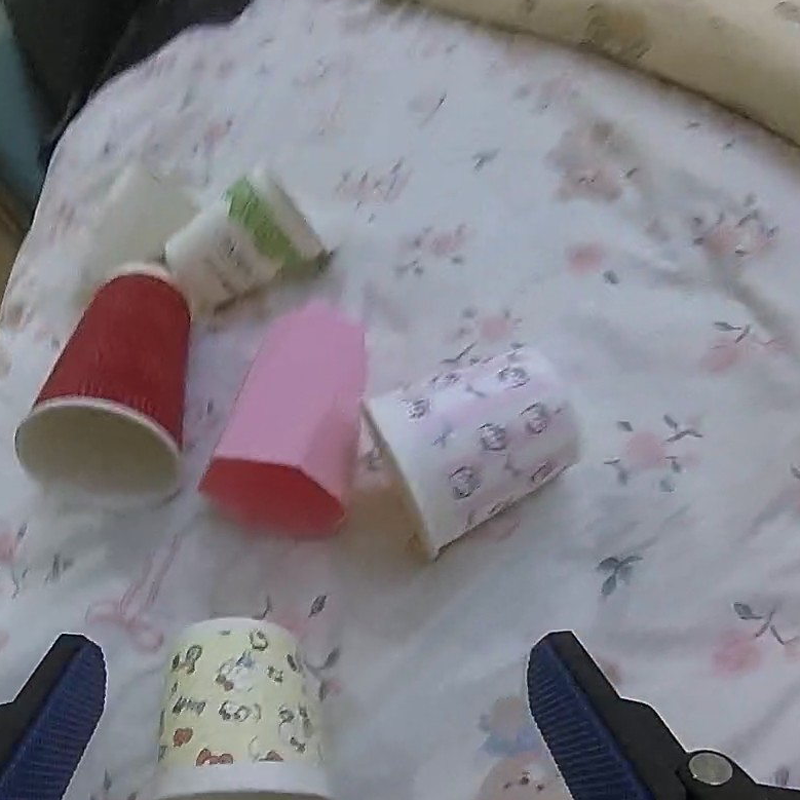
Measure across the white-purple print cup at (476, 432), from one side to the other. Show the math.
Actual size ~ 6.0 cm
Edges: (446, 365), (510, 505)
Size in the image = sqrt((510 - 446)**2 + (505 - 365)**2) = 154 px
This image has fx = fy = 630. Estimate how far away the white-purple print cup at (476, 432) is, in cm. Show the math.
Distance = focal length * actual size / size in the image = 630 * 6.0 / 154 = 24.5 cm
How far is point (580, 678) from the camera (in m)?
0.10
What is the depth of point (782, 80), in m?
0.25
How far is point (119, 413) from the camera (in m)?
0.28
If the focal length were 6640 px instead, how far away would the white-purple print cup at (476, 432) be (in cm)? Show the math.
Distance = focal length * actual size / size in the image = 6640 * 6.0 / 154 = 258.7 cm
